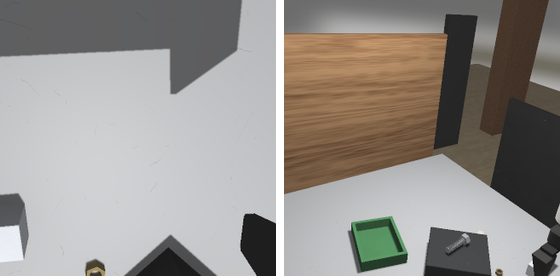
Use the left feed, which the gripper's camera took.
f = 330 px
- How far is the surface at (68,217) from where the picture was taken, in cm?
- From where the picture was taken, the surface at (68,217) is about 21.8 cm away.
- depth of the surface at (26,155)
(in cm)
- From the viewpoint of this photo, the surface at (26,155) is 20.0 cm away.
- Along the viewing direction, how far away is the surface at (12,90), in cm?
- Seen from the camera, the surface at (12,90) lies at a depth of 18.6 cm.
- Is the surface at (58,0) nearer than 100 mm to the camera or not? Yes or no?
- no
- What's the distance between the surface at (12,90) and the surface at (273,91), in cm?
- Between the surface at (12,90) and the surface at (273,91), the distance is 16.4 cm.
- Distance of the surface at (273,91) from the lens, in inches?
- Looking through the camera, the surface at (273,91) is about 8.7 in away.
